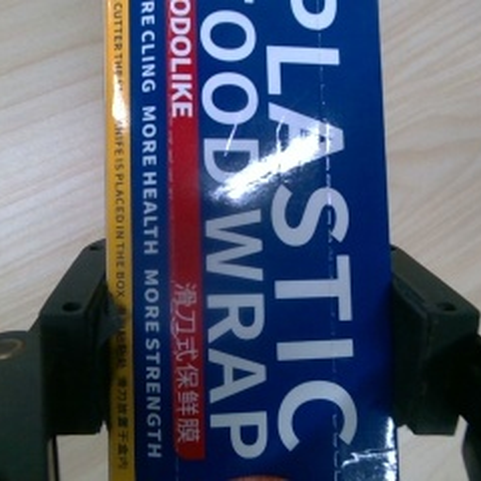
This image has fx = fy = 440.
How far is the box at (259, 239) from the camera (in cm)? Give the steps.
Physical size ≈ 5.4 cm
Edge pixels: (107, 241), (387, 238)
Size in pixels = √((387 − 107)² + (241 − 238)²) = 280 px
Distance = focal length × physical size ÷ size in pixels = 440 × 5.4 ÷ 280 = 8.5 cm
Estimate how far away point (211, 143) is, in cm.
8.4
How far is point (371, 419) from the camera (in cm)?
8.2
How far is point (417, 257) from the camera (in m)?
0.241
